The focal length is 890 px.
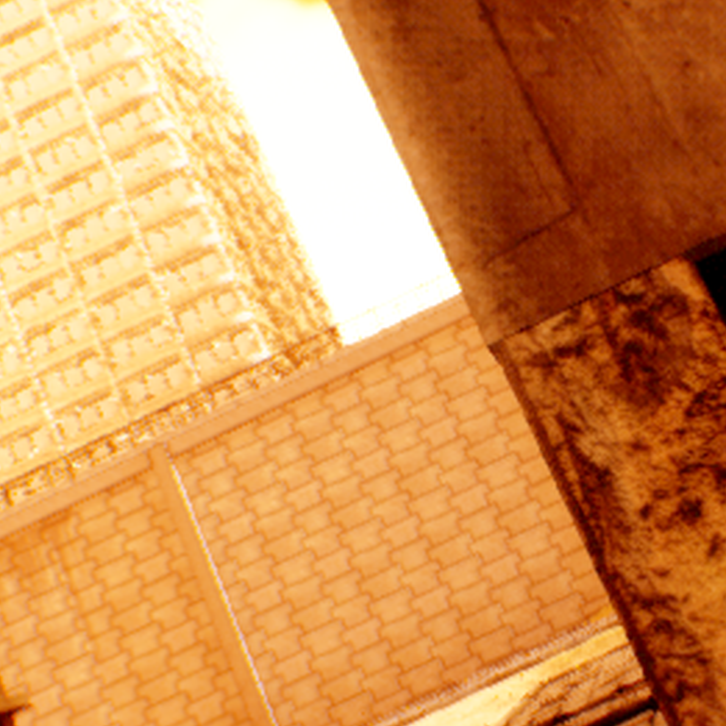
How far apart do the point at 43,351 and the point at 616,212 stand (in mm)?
69039

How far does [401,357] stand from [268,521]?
11.3 meters

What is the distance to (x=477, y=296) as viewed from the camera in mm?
1370

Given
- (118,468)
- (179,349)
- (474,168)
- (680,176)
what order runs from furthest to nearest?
(179,349), (118,468), (474,168), (680,176)

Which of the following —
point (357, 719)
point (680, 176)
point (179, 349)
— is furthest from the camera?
point (179, 349)

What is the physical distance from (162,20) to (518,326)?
85483 millimetres

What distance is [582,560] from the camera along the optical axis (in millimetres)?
43820

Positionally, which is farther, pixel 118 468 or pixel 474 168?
pixel 118 468

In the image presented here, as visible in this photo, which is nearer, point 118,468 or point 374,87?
point 374,87

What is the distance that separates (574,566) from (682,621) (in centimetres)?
4512

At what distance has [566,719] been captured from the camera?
64.1ft

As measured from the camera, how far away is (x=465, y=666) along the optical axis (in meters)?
44.5

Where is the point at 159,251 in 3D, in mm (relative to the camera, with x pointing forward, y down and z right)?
(66157, -7115, -12832)

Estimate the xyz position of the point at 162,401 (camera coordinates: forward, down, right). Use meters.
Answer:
(63.39, 2.93, -12.43)

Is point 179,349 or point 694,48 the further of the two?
point 179,349

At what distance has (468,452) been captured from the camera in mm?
46929

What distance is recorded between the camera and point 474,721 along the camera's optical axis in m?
27.8

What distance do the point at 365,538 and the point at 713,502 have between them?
4733 centimetres

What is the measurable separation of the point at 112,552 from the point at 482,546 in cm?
2025

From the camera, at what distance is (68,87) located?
70842 millimetres

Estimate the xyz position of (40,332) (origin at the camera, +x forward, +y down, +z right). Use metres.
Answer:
(67.36, -1.58, -20.73)

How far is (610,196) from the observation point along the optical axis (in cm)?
134

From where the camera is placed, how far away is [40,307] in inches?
2674
